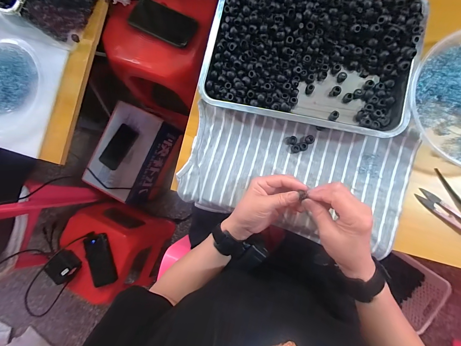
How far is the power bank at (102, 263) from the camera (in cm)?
73.1
